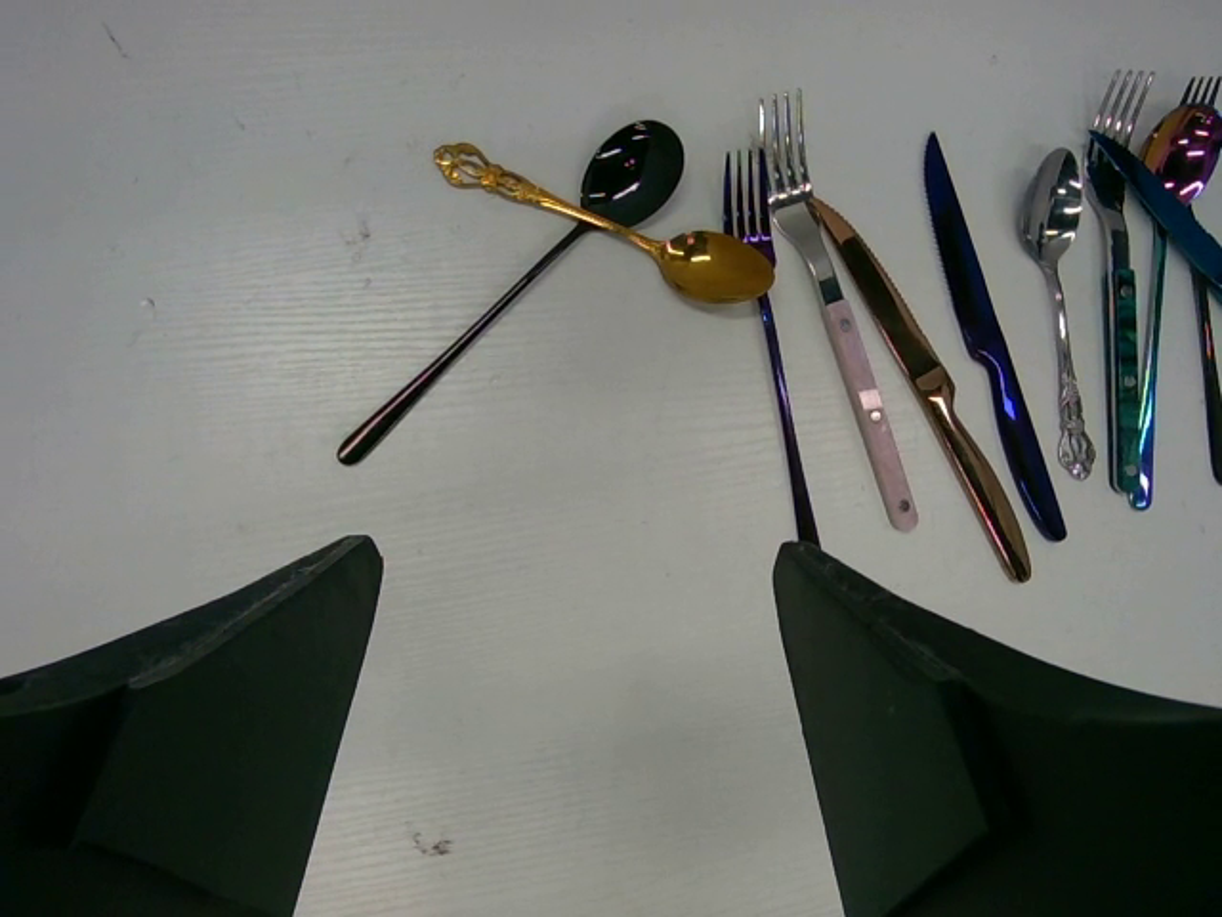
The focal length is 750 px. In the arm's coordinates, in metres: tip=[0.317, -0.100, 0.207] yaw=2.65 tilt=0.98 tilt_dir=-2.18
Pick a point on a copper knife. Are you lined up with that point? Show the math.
Copper knife: pixel (927, 383)
Spot straight below the gripper: (520, 545)
Offset right in the picture ≈ 0.196 m
Offset up in the picture ≈ 0.079 m
Picture right, in the arm's axes = (cos(yaw), sin(yaw)) = (cos(2.65), sin(2.65)) = (-0.882, 0.472)
Picture up, in the arm's axes = (-sin(yaw), cos(yaw)) = (-0.472, -0.882)
Move = offset right × picture right + offset up × picture up = 0.196 × (-0.882, 0.472) + 0.079 × (-0.472, -0.882) = (-0.210, 0.023) m
Target = tip + move = (0.317, -0.100) + (-0.210, 0.023) = (0.107, -0.077) m
Distance to move = √((-0.210)² + 0.023²) = 0.211 m
Lined up (within 0.02 m)? 0.211 ≥ 0.02, so no
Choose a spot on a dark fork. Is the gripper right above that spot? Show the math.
Dark fork: pixel (778, 371)
Spot straight below the gripper: (520, 545)
Offset right in the picture ≈ 0.119 m
Offset up in the picture ≈ 0.082 m
Picture right, in the arm's axes = (cos(yaw), sin(yaw)) = (cos(2.65), sin(2.65)) = (-0.882, 0.472)
Picture up, in the arm's axes = (-sin(yaw), cos(yaw)) = (-0.472, -0.882)
Move = offset right × picture right + offset up × picture up = 0.119 × (-0.882, 0.472) + 0.082 × (-0.472, -0.882) = (-0.144, -0.016) m
Target = tip + move = (0.317, -0.100) + (-0.144, -0.016) = (0.173, -0.116) m
Distance to move = √((-0.144)² + (-0.016)²) = 0.145 m
Lined up (within 0.02 m)? 0.145 ≥ 0.02, so no
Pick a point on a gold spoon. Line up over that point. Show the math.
Gold spoon: pixel (711, 264)
Spot straight below the gripper: (520, 545)
Offset right in the picture ≈ 0.083 m
Offset up in the picture ≈ 0.126 m
Picture right, in the arm's axes = (cos(yaw), sin(yaw)) = (cos(2.65), sin(2.65)) = (-0.882, 0.472)
Picture up, in the arm's axes = (-sin(yaw), cos(yaw)) = (-0.472, -0.882)
Move = offset right × picture right + offset up × picture up = 0.083 × (-0.882, 0.472) + 0.126 × (-0.472, -0.882) = (-0.133, -0.072) m
Target = tip + move = (0.317, -0.100) + (-0.133, -0.072) = (0.184, -0.172) m
Distance to move = √((-0.133)² + (-0.072)²) = 0.151 m
Lined up before the move (within 0.02 m)? 0.151 ≥ 0.02, so no
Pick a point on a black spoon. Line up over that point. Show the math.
Black spoon: pixel (631, 169)
Spot straight below the gripper: (520, 545)
Offset right in the picture ≈ 0.045 m
Offset up in the picture ≈ 0.167 m
Picture right, in the arm's axes = (cos(yaw), sin(yaw)) = (cos(2.65), sin(2.65)) = (-0.882, 0.472)
Picture up, in the arm's axes = (-sin(yaw), cos(yaw)) = (-0.472, -0.882)
Move = offset right × picture right + offset up × picture up = 0.045 × (-0.882, 0.472) + 0.167 × (-0.472, -0.882) = (-0.119, -0.126) m
Target = tip + move = (0.317, -0.100) + (-0.119, -0.126) = (0.198, -0.226) m
Distance to move = √((-0.119)² + (-0.126)²) = 0.173 m
Lined up before the move (within 0.02 m)? 0.173 ≥ 0.02, so no
